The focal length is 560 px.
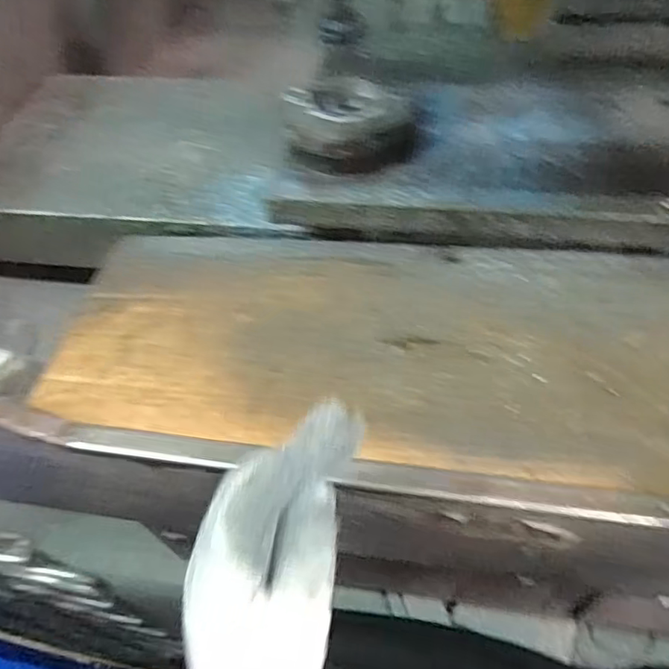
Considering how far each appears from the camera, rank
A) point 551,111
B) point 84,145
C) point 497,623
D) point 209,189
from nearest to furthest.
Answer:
point 551,111 → point 209,189 → point 84,145 → point 497,623

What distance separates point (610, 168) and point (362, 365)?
245 mm

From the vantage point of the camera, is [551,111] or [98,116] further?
[98,116]

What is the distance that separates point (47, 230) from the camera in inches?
24.15

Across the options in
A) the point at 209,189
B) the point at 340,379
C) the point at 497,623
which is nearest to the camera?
the point at 340,379

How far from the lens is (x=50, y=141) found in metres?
0.658

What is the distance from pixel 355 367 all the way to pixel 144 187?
313mm

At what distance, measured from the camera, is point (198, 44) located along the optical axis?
42.43 inches

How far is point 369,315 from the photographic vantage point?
420mm

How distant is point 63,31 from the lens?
0.748 metres

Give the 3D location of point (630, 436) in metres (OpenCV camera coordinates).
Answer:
(0.182, 0.063, 0.337)

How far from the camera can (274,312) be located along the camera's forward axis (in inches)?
17.19

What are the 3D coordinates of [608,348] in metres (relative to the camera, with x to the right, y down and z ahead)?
(0.185, 0.010, 0.371)

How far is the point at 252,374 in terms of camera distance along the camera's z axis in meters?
0.409

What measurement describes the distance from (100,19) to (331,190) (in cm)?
53.0

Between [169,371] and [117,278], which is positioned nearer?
[169,371]

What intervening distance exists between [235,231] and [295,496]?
0.347m

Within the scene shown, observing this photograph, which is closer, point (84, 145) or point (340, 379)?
point (340, 379)

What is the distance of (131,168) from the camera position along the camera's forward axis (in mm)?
588

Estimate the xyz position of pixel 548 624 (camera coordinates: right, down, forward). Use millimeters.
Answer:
(389, 526, 1010)

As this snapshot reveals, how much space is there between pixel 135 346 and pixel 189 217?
0.533 ft

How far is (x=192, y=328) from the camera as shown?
444mm

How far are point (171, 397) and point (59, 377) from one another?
8.9 centimetres
